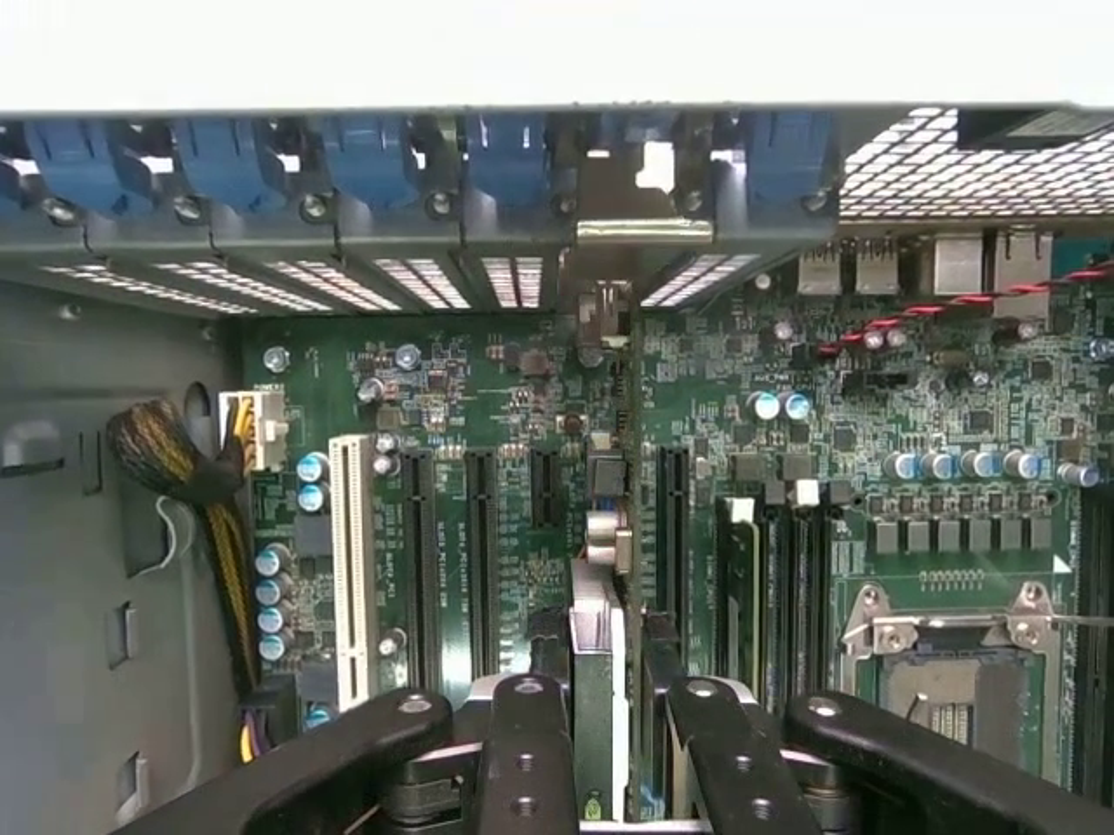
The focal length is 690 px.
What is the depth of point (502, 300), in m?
0.19
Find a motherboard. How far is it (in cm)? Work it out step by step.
Pixel: (853, 517)
Edges: (252, 486), (1081, 534)
Size in the image = √((1081 − 252)² + (534 − 486)²) = 830 px
Physical size ≈ 27.7 cm
Depth = focal length × physical size ÷ size in the image = 690 × 27.7 ÷ 830 = 23.0 cm
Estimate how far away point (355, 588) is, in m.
0.21
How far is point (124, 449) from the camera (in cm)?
14.9
